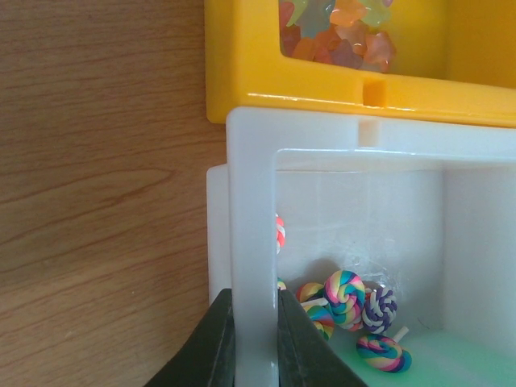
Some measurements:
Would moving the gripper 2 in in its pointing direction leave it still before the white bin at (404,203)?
yes
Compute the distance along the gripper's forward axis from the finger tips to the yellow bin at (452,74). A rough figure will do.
approximately 12 cm
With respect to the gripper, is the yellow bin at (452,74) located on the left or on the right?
right
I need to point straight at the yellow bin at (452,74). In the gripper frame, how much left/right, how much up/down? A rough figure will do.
right by 11 cm, up by 6 cm
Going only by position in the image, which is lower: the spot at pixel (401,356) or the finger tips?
the spot at pixel (401,356)
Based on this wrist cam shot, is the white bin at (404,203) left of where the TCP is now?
no
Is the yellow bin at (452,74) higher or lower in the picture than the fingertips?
higher
